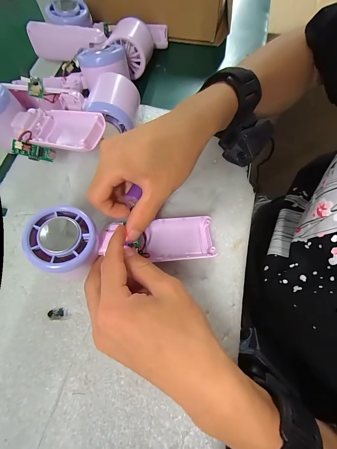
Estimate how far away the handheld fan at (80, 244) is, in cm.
21.0
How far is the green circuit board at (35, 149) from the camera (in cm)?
24.4
